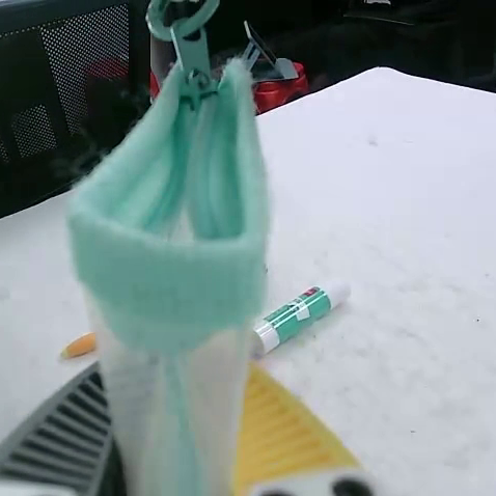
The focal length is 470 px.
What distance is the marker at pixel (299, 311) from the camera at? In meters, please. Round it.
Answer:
0.31 meters
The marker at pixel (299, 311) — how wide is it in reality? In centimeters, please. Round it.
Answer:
2 centimeters
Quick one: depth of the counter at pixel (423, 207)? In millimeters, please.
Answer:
408 millimeters
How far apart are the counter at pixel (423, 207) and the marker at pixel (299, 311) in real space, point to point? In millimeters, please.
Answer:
180 millimeters
